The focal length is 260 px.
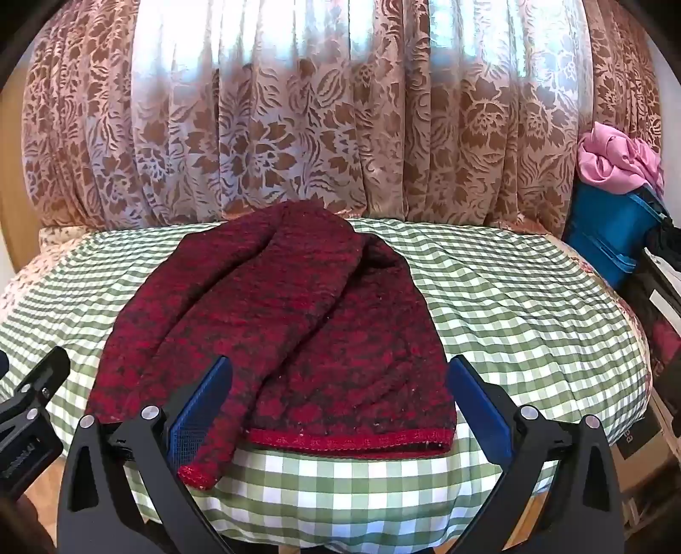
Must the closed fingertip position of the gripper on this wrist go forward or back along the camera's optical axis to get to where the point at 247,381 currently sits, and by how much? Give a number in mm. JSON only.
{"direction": "forward", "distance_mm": 58}

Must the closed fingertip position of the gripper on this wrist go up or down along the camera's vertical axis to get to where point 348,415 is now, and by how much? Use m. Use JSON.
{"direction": "down", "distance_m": 0.070}

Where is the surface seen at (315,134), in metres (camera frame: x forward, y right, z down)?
(0.540, -0.060, -0.349)

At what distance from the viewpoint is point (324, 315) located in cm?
29.3

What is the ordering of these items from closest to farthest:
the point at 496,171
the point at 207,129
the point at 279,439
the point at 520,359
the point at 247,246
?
the point at 279,439 → the point at 520,359 → the point at 247,246 → the point at 207,129 → the point at 496,171

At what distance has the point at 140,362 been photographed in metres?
0.175

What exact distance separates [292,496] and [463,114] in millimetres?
756

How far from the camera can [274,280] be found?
321mm

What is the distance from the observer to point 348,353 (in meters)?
0.254

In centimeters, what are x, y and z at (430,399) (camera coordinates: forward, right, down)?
(19.9, 7.6, 9.7)

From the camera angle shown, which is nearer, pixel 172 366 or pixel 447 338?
pixel 172 366

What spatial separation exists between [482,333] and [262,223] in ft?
1.315

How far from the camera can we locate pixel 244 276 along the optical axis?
31.3 cm

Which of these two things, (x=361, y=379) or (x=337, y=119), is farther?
(x=337, y=119)

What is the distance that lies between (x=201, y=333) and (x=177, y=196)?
1.743 ft

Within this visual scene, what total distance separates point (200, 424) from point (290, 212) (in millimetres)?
467

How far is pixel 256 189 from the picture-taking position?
0.600 m

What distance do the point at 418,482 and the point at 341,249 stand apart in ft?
1.014

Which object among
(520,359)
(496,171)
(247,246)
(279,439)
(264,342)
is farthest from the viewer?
(496,171)

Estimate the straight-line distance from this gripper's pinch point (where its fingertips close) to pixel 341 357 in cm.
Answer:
12.5

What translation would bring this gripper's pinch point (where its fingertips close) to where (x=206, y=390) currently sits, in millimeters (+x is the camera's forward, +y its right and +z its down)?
(-47, -50, 2)

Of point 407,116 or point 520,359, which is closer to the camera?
point 520,359

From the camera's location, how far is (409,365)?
0.234 metres

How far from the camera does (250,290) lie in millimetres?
289

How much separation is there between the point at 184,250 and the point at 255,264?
146mm

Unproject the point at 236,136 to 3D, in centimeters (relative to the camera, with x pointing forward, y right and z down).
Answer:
(51.1, -24.5, -34.7)

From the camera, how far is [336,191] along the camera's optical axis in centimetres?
62.2
